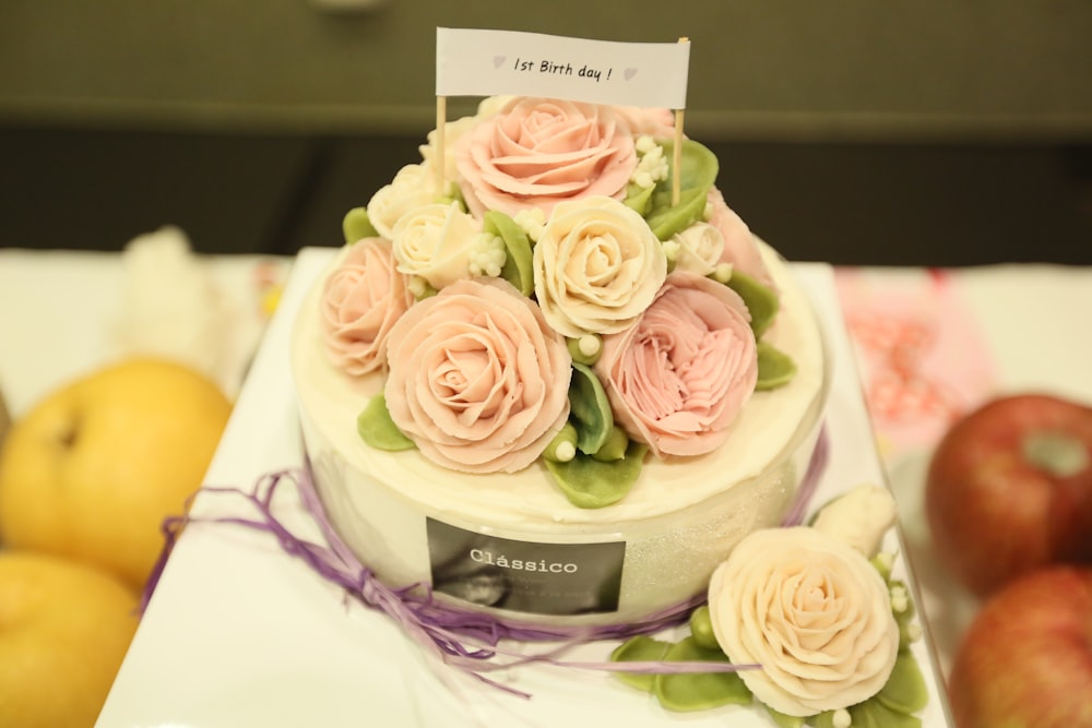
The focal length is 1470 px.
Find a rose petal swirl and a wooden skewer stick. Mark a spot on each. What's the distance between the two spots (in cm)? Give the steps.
Rose petal swirl: pixel (477, 377), depth ≈ 43.5 cm
Wooden skewer stick: pixel (678, 152), depth ≈ 46.2 cm
Difference in the image plane ≈ 9.4 cm
Depth difference = 46.2 - 43.5 = 2.7 cm
Straight-line distance = √(difference in the image plane² + depth difference²) = √(9.4² + 2.7²) = 9.8 cm
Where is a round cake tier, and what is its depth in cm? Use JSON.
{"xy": [536, 520], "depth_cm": 44.4}
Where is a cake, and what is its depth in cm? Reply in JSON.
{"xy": [558, 368], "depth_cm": 44.2}
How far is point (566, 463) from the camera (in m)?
0.454
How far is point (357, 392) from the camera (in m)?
0.484
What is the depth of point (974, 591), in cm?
60.8
